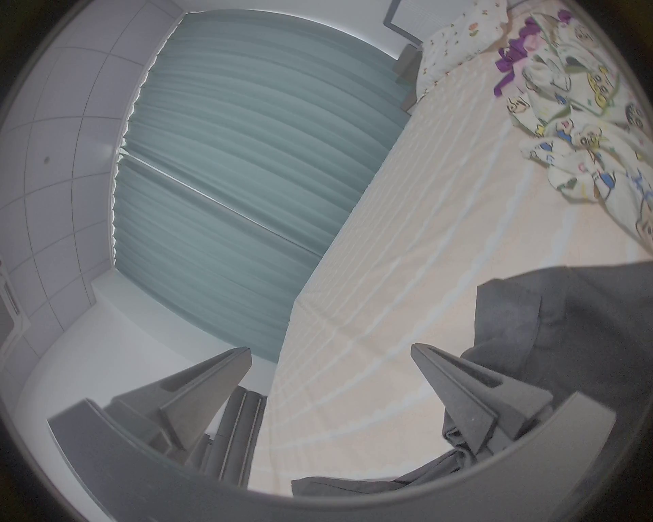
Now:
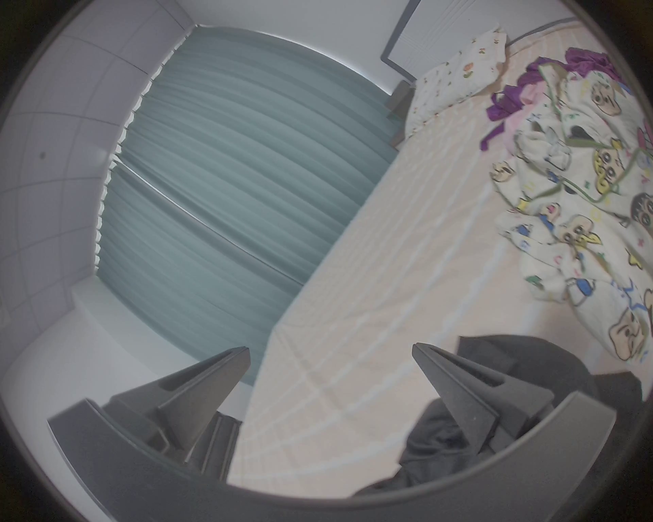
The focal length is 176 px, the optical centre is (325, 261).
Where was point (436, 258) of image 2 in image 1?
[466, 191]
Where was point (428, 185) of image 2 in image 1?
[447, 134]
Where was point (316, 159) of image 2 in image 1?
[326, 127]
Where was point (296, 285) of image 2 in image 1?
[315, 257]
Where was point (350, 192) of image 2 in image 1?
[363, 158]
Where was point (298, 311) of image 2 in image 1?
[321, 278]
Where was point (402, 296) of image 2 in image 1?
[435, 232]
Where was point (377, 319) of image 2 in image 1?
[411, 259]
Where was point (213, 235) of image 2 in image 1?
[229, 213]
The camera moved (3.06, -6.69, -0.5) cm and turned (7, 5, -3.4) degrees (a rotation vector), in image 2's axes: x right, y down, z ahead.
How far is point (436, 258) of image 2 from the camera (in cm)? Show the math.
In image 1: (466, 191)
Lens distortion: too large to triangulate
Depth ≈ 26.6 cm
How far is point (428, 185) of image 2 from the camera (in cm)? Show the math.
In image 1: (447, 134)
Lens distortion: too large to triangulate
Depth ≈ 40.9 cm
